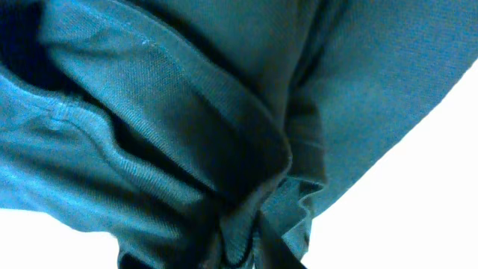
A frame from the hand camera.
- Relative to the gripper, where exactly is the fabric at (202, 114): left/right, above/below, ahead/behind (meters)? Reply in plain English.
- Travel 0.014 m to the left, 0.037 m up and 0.020 m forward.
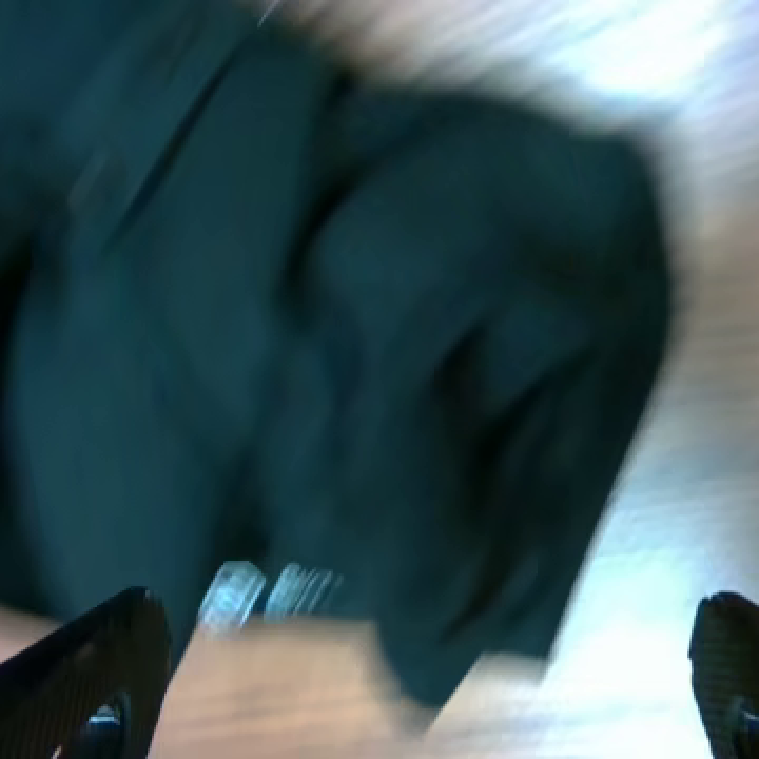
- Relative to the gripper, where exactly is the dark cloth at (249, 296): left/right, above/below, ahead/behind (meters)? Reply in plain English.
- Travel 0.060 m to the left, 0.001 m up and 0.145 m forward.
